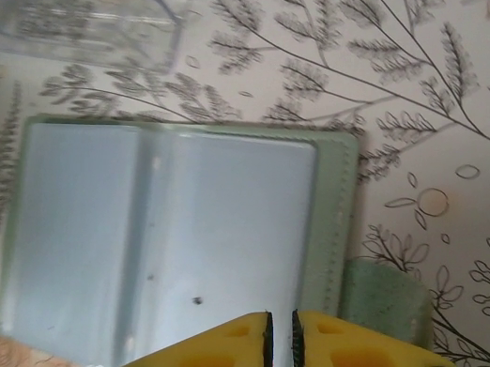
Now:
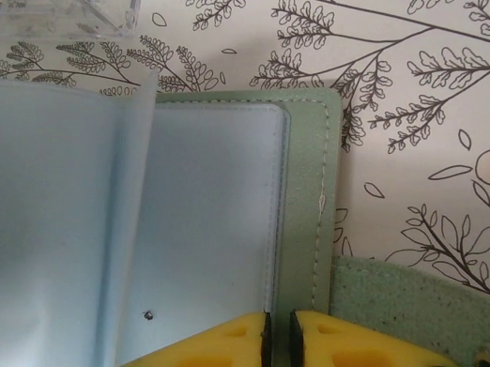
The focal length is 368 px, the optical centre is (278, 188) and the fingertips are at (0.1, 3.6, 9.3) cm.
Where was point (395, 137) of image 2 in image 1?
[363, 173]
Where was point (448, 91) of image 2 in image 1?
[403, 143]
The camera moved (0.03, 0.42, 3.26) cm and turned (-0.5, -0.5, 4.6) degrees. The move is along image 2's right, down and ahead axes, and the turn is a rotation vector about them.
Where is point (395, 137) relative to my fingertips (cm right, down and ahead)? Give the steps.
In image 1: (363, 173)
Lens distortion: small
Corrected for the turn = (363, 173) rotated by (0.5, 0.5, -4.6) degrees = (365, 163)
Shift in x = 365 - 395 = -30 px
Pixels from centre = 365 - 278 = 87 px
Depth = (focal length · move right - pixels from centre · move ahead) / shift = (368 · 0.03 - 87 · 3.26) / (-30) = (11.04 - 283.62) / (-30) = -272.58 / (-30) = 9.1 cm
Right of the camera = (x - centre x) · depth / focal length = (395 - 278) · 9.1 / 368 = 2.9 cm
Down from the camera = (y - centre y) · depth / focal length = (137 - 188) · 9.1 / 368 = -1.3 cm
From the fingertips = (right, down, depth) - fingertips = (2.9, -1.3, 9.1) - (0.1, 3.6, 9.3) = (2.8, -4.9, -0.2) cm
Between the fingers? no
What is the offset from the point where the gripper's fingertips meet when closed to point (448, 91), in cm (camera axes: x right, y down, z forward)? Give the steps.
In image 1: (403, 143)
Lens distortion: small
Corrected for the turn = (403, 143) rotated by (0.5, 0.5, -4.6) degrees = (403, 130)
Shift in x = 403 - 448 = -45 px
Pixels from centre = 403 - 278 = 125 px
Depth = (focal length · move right - pixels from centre · move ahead) / shift = (368 · 0.03 - 125 · 3.26) / (-45) = (11.04 - 407.5) / (-45) = -396.46 / (-45) = 8.8 cm
Right of the camera = (x - centre x) · depth / focal length = (448 - 278) · 8.8 / 368 = 4.1 cm
Down from the camera = (y - centre y) · depth / focal length = (91 - 188) · 8.8 / 368 = -2.3 cm
From the fingertips = (right, down, depth) - fingertips = (4.1, -2.3, 8.8) - (0.1, 3.6, 9.3) = (4.0, -5.9, -0.5) cm
Between the fingers? no
